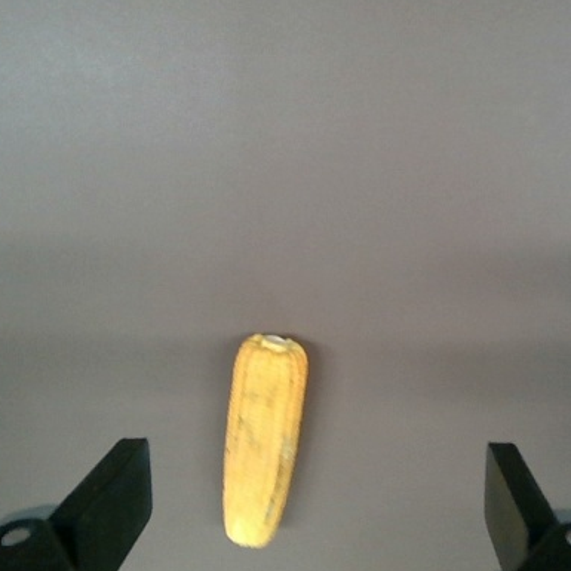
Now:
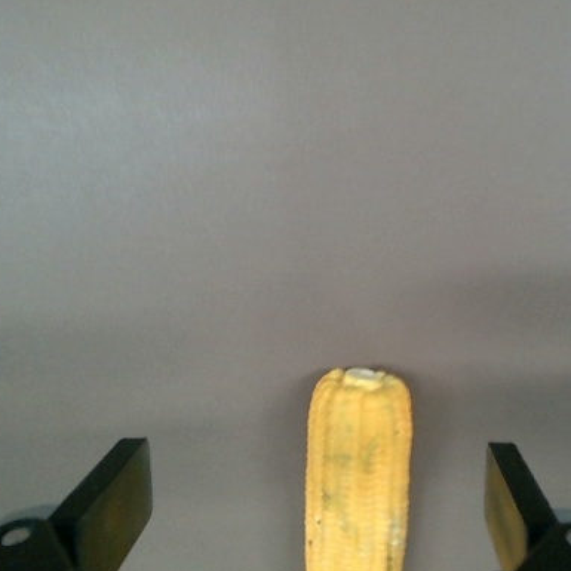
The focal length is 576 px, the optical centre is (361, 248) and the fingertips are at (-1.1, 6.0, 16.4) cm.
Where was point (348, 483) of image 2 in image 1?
[256, 413]
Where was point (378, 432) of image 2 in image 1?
[279, 381]
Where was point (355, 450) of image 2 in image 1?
[262, 391]
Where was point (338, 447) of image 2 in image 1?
[251, 388]
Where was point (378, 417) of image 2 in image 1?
[280, 371]
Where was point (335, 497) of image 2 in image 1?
[247, 421]
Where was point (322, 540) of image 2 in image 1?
[236, 450]
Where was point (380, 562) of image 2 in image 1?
[274, 468]
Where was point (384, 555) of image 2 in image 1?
[277, 463]
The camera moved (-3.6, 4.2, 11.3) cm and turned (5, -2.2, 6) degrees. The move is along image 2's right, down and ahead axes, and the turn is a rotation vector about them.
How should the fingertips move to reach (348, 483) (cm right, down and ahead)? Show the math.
Same point in image 1: (256, 413)
Lens distortion: small
With the camera's turn undone = (256, 413) rotated by (-5, 2.2, -6) degrees = (297, 477)
Disparity in x = 297 - 348 = -51 px
Pixels from centre = 297 - 361 = -64 px
Depth = (focal length × move right - pixels from centre × move ahead) / disparity = (576 × (-3.6) - (-64) × 11.3) / (-51) = (-2073.6 - (-723.2)) / (-51) = -1350.4 / (-51) = 26.5 cm
Right of the camera = (x - centre x) × depth / focal length = (348 - 361) × 26.5 / 576 = -0.6 cm
Down from the camera = (y - centre y) × depth / focal length = (483 - 248) × 26.5 / 576 = 10.8 cm
From the fingertips = (right, down, depth) - fingertips = (-0.6, 10.8, 26.5) - (-1.1, 6.0, 16.4) = (0.5, 4.8, 10.1) cm
If I closed now, would that point be between the fingertips? no
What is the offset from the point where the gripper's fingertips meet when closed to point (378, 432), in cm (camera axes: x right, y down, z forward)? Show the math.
Same point in image 1: (279, 381)
Lens distortion: small
With the camera's turn undone = (279, 381) rotated by (-5, 2.2, -6) degrees = (317, 441)
Disparity in x = 317 - 378 = -61 px
Pixels from centre = 317 - 361 = -44 px
Depth = (focal length × move right - pixels from centre × move ahead) / disparity = (576 × (-3.6) - (-44) × 11.3) / (-61) = (-2073.6 - (-497.2)) / (-61) = -1576.4 / (-61) = 25.8 cm
Right of the camera = (x - centre x) × depth / focal length = (378 - 361) × 25.8 / 576 = 0.8 cm
Down from the camera = (y - centre y) × depth / focal length = (432 - 248) × 25.8 / 576 = 8.2 cm
From the fingertips = (right, down, depth) - fingertips = (0.8, 8.2, 25.8) - (-1.1, 6.0, 16.4) = (1.9, 2.2, 9.4) cm
If I closed now, would that point be between the fingertips? no
